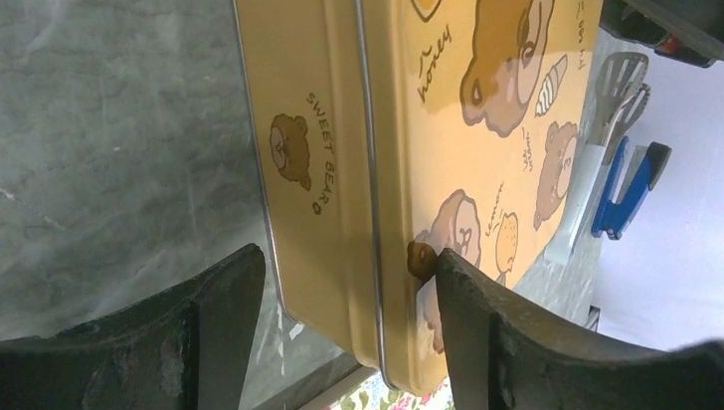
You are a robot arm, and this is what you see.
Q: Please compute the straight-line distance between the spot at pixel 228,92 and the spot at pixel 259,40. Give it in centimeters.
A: 2
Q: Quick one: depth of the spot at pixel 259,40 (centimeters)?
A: 14
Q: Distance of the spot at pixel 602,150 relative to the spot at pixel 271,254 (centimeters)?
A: 39
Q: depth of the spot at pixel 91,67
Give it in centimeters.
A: 12
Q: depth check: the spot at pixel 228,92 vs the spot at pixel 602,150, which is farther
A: spot at pixel 602,150
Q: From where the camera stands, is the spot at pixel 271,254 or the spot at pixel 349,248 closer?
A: spot at pixel 349,248
